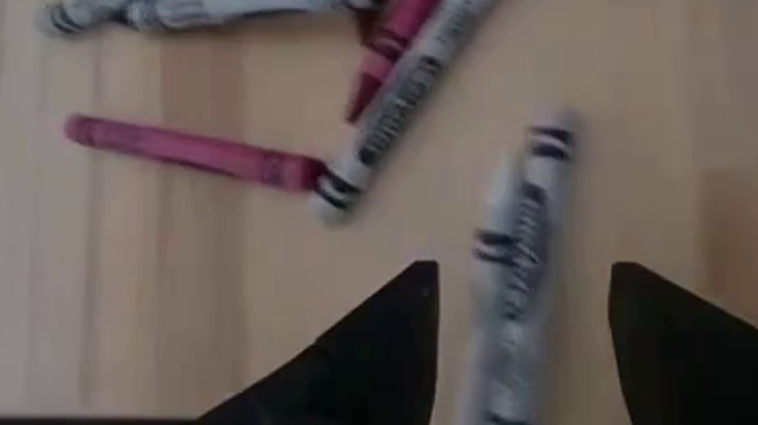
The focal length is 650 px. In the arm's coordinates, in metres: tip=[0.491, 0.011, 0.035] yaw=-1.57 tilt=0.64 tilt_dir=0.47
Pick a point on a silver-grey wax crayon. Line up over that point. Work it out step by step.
Silver-grey wax crayon: pixel (508, 297)
Spot straight below the gripper: (566, 300)
Gap right in the image ≈ -0.011 m
Gap up in the image ≈ 0.000 m
Image right, in the arm's axes = (cos(yaw), sin(yaw)) = (cos(-1.57), sin(-1.57)) = (0.001, -1.000)
Image up, in the arm's axes = (-sin(yaw), cos(yaw)) = (1.000, 0.001)
Move = gap right · image right + gap up · image up = -0.011 · (0.001, -1.000) + 0.000 · (1.000, 0.001) = (0.000, 0.011) m
Target = tip + move = (0.491, 0.011) + (0.000, 0.011) = (0.491, 0.022) m
Length of the move = √(0.000² + 0.011²) = 0.011 m
Lined up before the move (within 0.02 m)? 0.011 < 0.02, so yes
